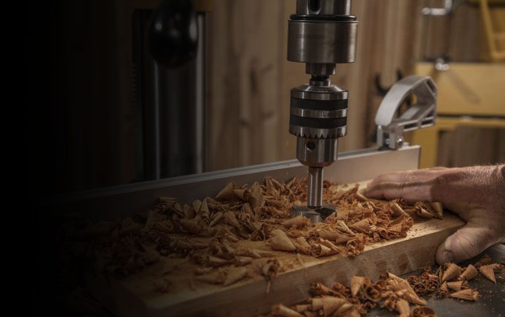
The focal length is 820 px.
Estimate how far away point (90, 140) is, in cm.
148.1
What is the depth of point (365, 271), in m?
0.851
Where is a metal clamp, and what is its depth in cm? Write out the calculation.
Location: (410, 115)
Edge pixels: (378, 145), (431, 78)
Size in the image = √((431 - 378)² + (145 - 78)²) = 85 px
Real size ≈ 11.5 cm
Distance from the camera = focal length × real size / size in the image = 820 × 11.5 / 85 = 110.9 cm
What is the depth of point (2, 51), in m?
0.733
